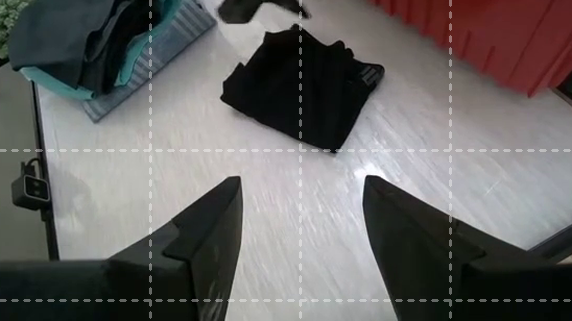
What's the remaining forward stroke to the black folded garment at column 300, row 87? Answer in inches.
15.6
